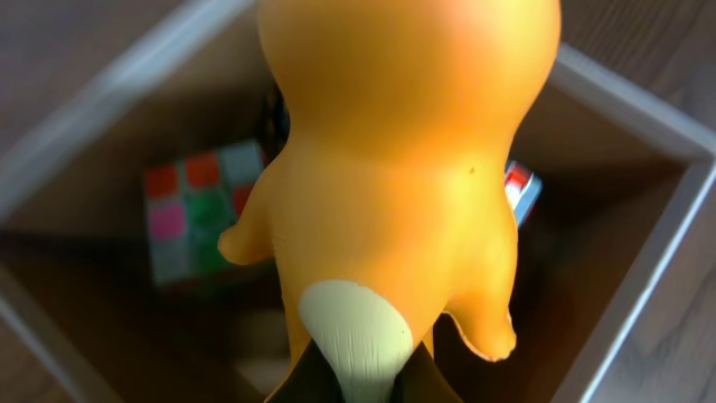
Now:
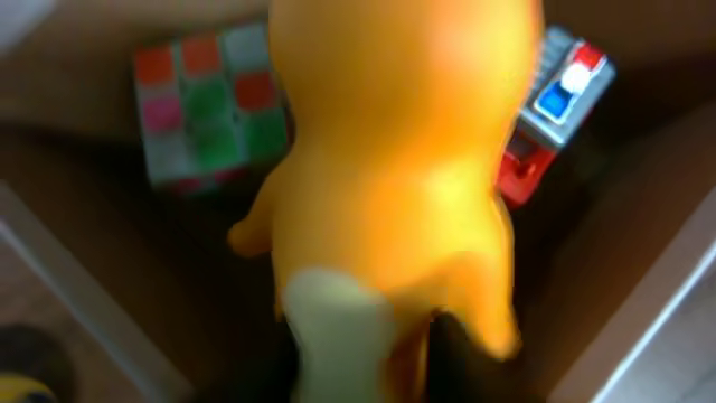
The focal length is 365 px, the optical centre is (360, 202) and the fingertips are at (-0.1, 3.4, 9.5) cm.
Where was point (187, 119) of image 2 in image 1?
[189, 227]
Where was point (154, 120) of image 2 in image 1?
[160, 229]
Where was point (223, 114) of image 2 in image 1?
[221, 222]
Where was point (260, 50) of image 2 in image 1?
[254, 166]
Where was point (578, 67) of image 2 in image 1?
[513, 185]
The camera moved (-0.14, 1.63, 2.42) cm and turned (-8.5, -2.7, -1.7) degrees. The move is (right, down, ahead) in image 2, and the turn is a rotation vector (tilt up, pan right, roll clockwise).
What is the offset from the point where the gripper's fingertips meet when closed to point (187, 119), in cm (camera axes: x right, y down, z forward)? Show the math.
Match in image 1: (189, 227)
Lens distortion: small
With the camera's turn undone = (189, 227) rotated by (8.5, 2.7, 1.7) degrees = (209, 168)
Parallax in y = 168 - 119 = 49 px
Pixels from centre = 168 - 202 = -34 px
Depth = (focal length * move down - pixels from centre * move ahead) / parallax = (365 * 1.63 - (-34) * 2.42) / 49 = (594.95 - (-82.28)) / 49 = 677.23 / 49 = 13.8 cm
Right of the camera = (x - centre x) * depth / focal length = (187 - 360) * 13.8 / 365 = -6.5 cm
Down from the camera = (y - centre y) * depth / focal length = (119 - 202) * 13.8 / 365 = -3.1 cm
From the fingertips = (right, down, depth) - fingertips = (-6.5, -3.1, 13.8) - (-0.1, 3.4, 9.5) = (-6.4, -6.5, 4.3) cm
Between the fingers? no
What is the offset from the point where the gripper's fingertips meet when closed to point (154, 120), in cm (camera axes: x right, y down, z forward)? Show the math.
Match in image 1: (160, 229)
Lens distortion: small
With the camera's turn undone = (160, 229) rotated by (8.5, 2.7, 1.7) degrees = (182, 169)
Parallax in y = 169 - 120 = 49 px
Pixels from centre = 169 - 202 = -33 px
Depth = (focal length * move down - pixels from centre * move ahead) / parallax = (365 * 1.63 - (-33) * 2.42) / 49 = (594.95 - (-79.86)) / 49 = 674.81 / 49 = 13.8 cm
Right of the camera = (x - centre x) * depth / focal length = (154 - 360) * 13.8 / 365 = -7.8 cm
Down from the camera = (y - centre y) * depth / focal length = (120 - 202) * 13.8 / 365 = -3.1 cm
From the fingertips = (right, down, depth) - fingertips = (-7.8, -3.1, 13.8) - (-0.1, 3.4, 9.5) = (-7.7, -6.5, 4.3) cm
Between the fingers? no
